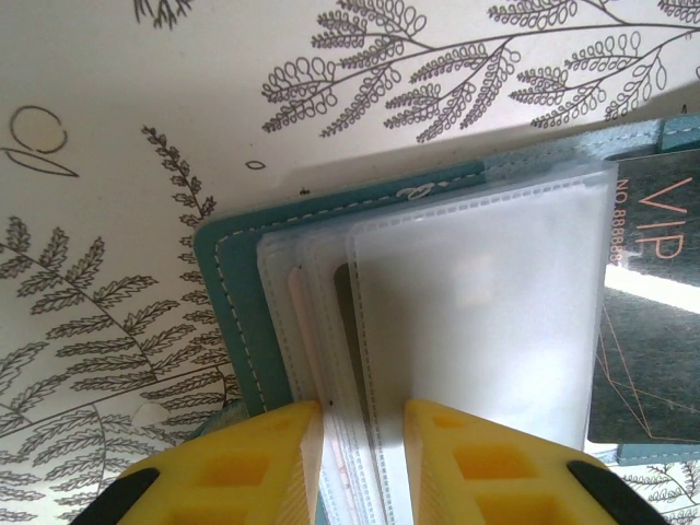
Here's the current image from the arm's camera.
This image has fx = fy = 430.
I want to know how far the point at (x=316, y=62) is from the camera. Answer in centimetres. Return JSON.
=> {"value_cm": 7.3}
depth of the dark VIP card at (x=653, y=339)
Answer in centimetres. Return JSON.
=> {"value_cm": 10.6}
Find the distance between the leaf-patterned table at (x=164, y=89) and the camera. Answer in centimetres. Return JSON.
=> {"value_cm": 6.9}
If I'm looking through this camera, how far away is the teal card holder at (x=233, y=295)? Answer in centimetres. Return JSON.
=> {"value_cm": 8.1}
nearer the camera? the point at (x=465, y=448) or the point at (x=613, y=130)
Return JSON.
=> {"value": "point at (x=465, y=448)"}
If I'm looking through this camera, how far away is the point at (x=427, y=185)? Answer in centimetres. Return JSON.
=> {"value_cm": 8.4}
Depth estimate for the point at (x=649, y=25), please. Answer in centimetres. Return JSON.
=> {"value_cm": 8.7}
